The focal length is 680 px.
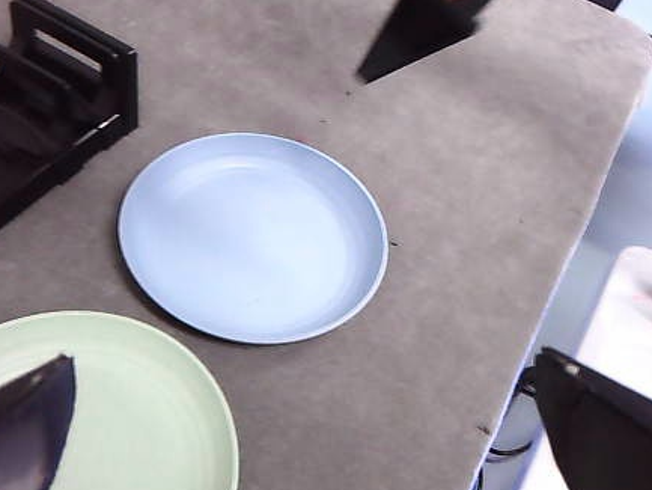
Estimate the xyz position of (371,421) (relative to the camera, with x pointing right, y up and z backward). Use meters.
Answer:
(0.030, -0.117, -0.458)

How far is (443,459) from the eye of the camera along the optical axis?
452mm

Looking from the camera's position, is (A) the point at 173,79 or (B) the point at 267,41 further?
(B) the point at 267,41

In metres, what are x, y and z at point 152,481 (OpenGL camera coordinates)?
(-0.101, -0.138, -0.399)

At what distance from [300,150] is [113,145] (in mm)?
157

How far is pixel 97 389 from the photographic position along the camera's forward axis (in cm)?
42.2

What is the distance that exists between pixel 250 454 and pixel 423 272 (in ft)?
0.668

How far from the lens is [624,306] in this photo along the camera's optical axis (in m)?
0.569

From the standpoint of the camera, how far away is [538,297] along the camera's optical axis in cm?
55.1

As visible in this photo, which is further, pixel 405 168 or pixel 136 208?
pixel 405 168

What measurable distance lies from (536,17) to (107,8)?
49.3 centimetres

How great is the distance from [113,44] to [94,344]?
23.9 centimetres

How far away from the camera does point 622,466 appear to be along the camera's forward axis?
8.9 cm

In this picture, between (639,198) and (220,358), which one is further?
(639,198)

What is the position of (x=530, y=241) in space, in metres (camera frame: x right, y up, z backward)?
(0.174, 0.003, -0.587)

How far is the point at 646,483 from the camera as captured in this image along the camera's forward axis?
0.084 metres

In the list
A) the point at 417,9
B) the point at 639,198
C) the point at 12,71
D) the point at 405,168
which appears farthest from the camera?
the point at 639,198

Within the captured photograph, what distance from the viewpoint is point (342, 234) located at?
0.550m

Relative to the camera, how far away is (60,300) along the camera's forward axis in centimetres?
47.0

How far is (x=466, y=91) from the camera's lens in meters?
0.705

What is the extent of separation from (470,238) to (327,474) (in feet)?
0.791

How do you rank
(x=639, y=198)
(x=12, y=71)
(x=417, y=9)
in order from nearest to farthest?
1. (x=417, y=9)
2. (x=12, y=71)
3. (x=639, y=198)

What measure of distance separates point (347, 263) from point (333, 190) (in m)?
0.070
